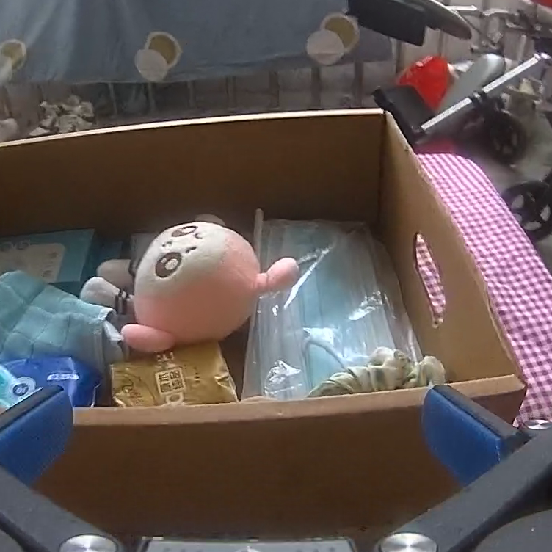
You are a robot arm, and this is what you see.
> Give me the depth of the cardboard box at 349,466. Use centimetres. Leave out the unit.
23.3
> Could you tell me the width of the pink plush toy at 198,277? Use centimetres. Leave out the unit.
8.2
> what depth is the pink plush toy at 198,277 at
Use centimetres. Leave out the unit.
35.0
> what depth is the blue towel at 18,317 at
Use centimetres. Leave out the unit.
38.4
